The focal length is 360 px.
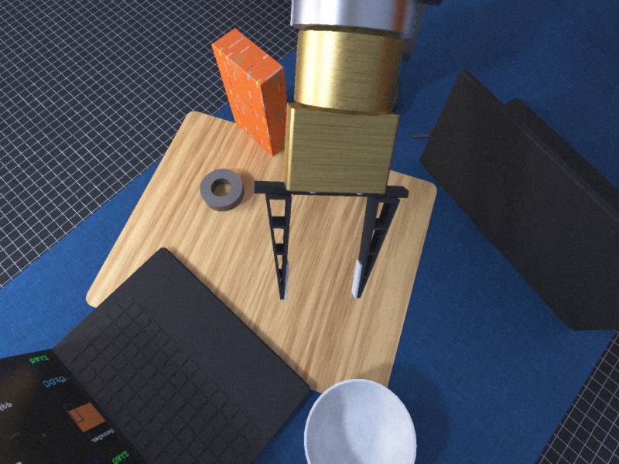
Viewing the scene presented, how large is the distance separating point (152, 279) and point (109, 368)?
127 mm

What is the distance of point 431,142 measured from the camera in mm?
529

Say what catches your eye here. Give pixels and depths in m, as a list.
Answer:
- laptop (531, 201): 0.418 m
- bowl (359, 426): 0.462 m

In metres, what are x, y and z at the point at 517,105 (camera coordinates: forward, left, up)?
(0.624, -0.364, 0.222)

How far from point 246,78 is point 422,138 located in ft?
1.047

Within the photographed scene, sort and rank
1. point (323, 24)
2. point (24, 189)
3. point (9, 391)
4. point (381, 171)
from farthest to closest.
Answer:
point (24, 189) > point (9, 391) > point (381, 171) > point (323, 24)

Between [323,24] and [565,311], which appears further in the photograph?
[565,311]

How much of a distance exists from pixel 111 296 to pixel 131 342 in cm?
7.3

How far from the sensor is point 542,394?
0.480 meters

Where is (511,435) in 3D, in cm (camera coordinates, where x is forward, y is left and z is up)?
(46.3, -26.3, -26.6)

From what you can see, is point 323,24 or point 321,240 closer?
point 323,24

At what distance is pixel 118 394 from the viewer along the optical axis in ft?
1.526

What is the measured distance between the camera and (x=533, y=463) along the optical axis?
453mm

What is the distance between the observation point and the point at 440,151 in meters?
0.522

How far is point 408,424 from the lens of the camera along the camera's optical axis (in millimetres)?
426

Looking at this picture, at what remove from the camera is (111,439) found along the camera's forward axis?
1.412 ft

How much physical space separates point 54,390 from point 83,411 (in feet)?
0.139

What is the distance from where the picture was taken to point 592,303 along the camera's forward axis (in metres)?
0.432
